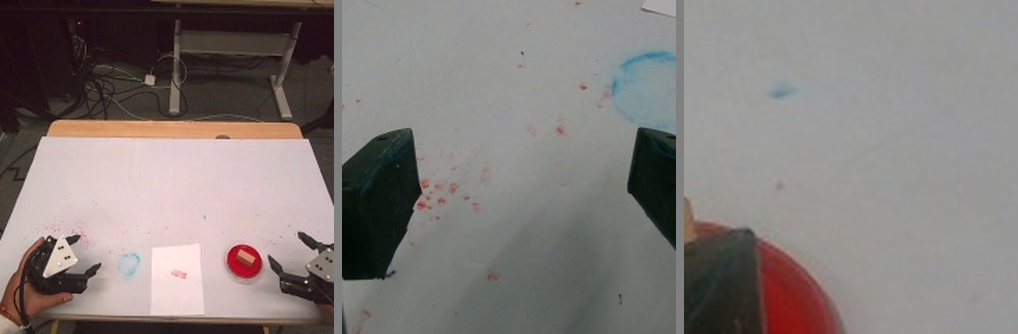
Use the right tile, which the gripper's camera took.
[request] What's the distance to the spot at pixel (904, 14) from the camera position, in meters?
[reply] 0.366
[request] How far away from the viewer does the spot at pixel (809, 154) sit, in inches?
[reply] 9.7
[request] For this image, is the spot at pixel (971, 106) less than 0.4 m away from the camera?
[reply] yes
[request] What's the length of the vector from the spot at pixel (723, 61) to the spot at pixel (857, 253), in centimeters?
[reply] 11.5
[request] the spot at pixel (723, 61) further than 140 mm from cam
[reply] yes
